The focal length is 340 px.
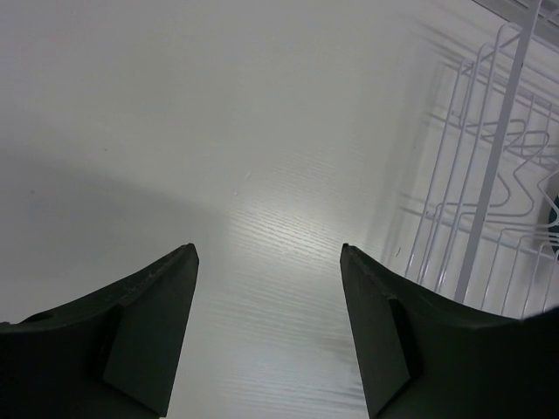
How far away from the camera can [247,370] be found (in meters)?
0.324

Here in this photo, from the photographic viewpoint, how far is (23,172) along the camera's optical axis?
0.272 metres

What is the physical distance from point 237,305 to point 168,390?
0.691 feet

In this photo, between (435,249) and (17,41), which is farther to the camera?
(435,249)

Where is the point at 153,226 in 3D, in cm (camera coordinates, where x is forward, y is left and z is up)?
(29.9, 11.3, -1.5)

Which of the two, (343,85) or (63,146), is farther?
(343,85)

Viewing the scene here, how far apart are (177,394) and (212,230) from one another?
0.500 ft

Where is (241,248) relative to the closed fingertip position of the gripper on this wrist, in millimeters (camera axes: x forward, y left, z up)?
(171, 32, -17)

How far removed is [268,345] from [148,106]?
0.246 metres

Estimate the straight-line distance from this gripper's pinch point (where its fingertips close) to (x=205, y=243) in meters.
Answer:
0.174

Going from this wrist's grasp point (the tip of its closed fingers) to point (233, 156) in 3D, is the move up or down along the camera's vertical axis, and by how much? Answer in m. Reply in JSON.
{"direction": "up", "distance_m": 0.068}

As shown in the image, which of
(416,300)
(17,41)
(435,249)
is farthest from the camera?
(435,249)

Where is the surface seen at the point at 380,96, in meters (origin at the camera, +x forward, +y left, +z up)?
(0.358, -0.102, 0.119)

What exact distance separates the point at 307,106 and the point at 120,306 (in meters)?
0.291

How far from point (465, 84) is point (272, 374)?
14.96 inches

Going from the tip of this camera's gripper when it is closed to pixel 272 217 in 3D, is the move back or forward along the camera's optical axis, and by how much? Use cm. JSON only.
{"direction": "forward", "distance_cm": 17.8}

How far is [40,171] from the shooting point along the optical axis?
275 millimetres

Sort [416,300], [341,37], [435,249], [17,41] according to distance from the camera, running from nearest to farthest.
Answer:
[416,300] < [17,41] < [341,37] < [435,249]

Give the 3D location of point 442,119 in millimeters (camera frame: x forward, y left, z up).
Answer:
(380, -178, 101)

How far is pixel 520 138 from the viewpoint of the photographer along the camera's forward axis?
1.351ft

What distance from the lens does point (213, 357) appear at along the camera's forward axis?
0.315 meters

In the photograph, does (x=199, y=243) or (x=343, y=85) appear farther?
(x=343, y=85)

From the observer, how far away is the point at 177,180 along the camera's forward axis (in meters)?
0.304

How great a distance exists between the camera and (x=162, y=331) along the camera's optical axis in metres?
0.106

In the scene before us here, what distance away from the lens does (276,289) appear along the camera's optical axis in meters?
0.330

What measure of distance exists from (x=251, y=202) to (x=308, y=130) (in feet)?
0.298

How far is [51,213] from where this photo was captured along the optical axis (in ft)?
0.912
